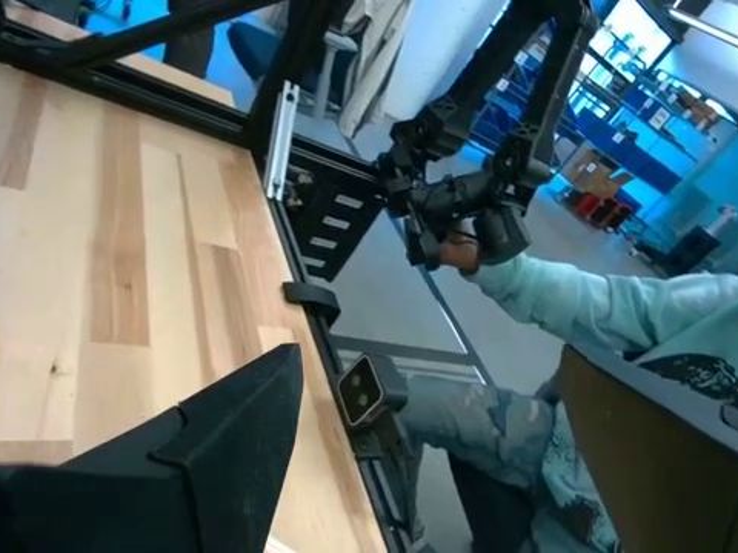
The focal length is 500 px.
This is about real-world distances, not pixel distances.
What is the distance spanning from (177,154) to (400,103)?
3788 millimetres

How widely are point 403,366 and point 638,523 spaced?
1.935 meters

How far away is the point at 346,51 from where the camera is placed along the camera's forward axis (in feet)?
7.610

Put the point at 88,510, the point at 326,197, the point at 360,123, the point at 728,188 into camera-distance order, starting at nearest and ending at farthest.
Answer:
1. the point at 88,510
2. the point at 326,197
3. the point at 360,123
4. the point at 728,188

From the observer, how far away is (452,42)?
12.841 feet

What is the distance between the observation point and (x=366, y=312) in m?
2.124

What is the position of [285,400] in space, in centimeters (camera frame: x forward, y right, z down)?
(9.2, -1.5, 2.3)

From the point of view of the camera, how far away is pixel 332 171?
29.58 inches

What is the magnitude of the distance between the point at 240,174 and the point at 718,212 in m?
5.040

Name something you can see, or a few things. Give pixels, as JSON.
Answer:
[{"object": "person", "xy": [637, 309]}]

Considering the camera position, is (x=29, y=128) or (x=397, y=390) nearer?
(x=397, y=390)

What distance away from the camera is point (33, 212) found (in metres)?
0.399

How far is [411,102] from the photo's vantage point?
4.134 metres

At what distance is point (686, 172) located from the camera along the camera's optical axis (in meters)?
4.565

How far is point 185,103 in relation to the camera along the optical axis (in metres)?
0.650

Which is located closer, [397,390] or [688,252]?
[397,390]

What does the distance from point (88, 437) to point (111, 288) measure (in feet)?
0.424

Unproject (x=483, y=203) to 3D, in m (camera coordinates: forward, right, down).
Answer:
(0.612, 0.143, -0.090)
